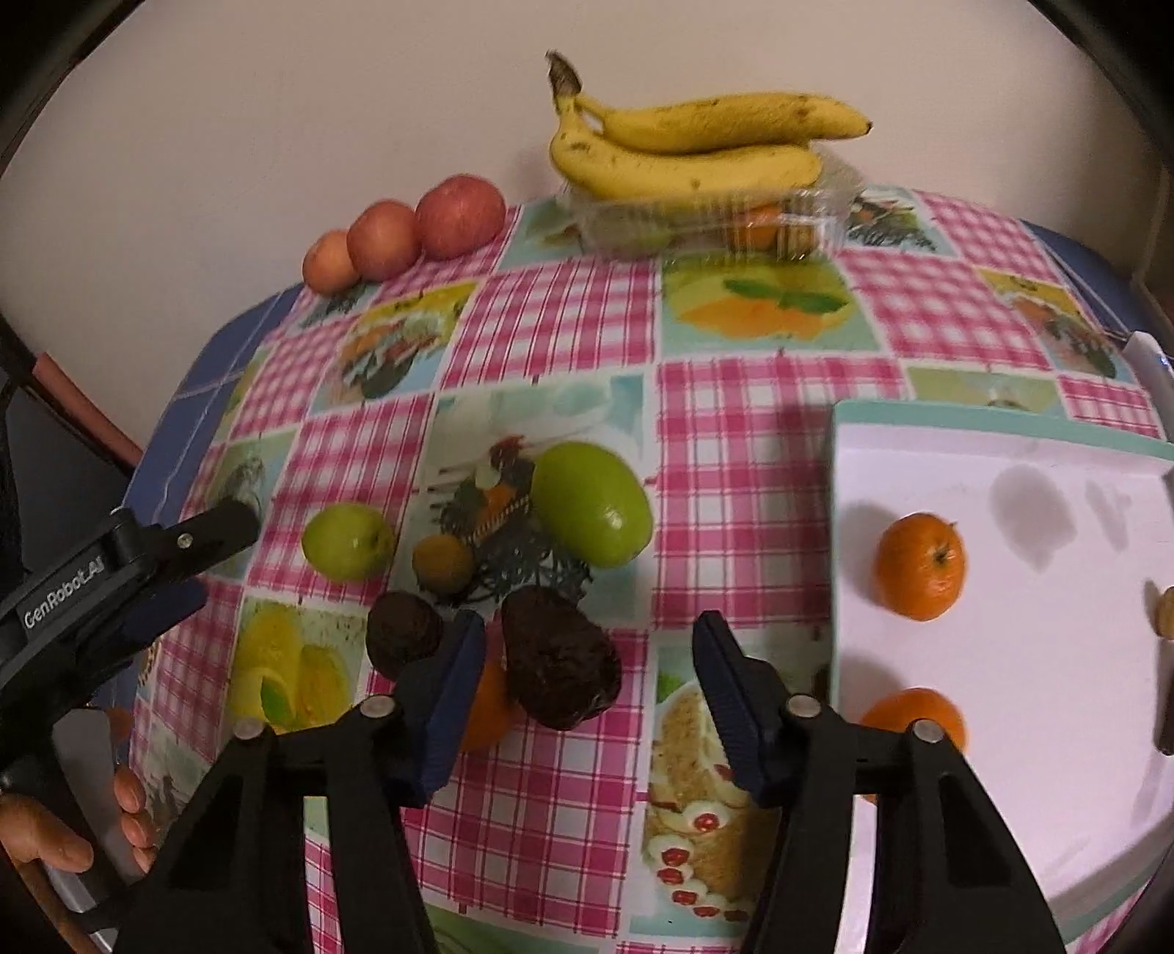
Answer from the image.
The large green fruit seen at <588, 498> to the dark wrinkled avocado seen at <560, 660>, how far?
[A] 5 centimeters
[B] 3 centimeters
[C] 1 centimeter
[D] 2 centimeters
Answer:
[A] 5 centimeters
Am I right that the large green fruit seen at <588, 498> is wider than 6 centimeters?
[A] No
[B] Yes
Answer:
[A] No
